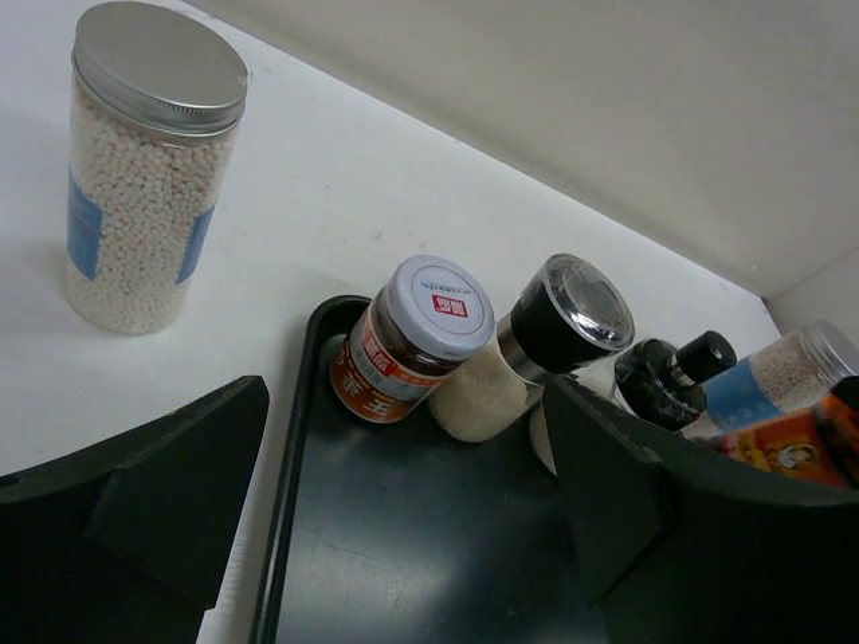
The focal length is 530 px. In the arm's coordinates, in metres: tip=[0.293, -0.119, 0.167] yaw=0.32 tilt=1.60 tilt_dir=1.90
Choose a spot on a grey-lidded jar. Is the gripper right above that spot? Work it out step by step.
Grey-lidded jar: pixel (159, 83)
Going straight down, the gripper lands at: (244, 547)
Error right in the picture ≈ -0.097 m
Error up in the picture ≈ 0.095 m
Picture right, in the arm's axes = (cos(yaw), sin(yaw)) = (cos(0.32), sin(0.32)) = (0.949, 0.315)
Picture up, in the arm's axes = (-sin(yaw), cos(yaw)) = (-0.315, 0.949)
Move = error right × picture right + error up × picture up = -0.097 × (0.949, 0.315) + 0.095 × (-0.315, 0.949) = (-0.122, 0.060) m
New position = tip + move = (0.293, -0.119) + (-0.122, 0.060) = (0.171, -0.059) m
Distance to move = √((-0.122)² + 0.060²) = 0.136 m
Lined up (within 0.02 m)? 0.136 ≥ 0.02, so no
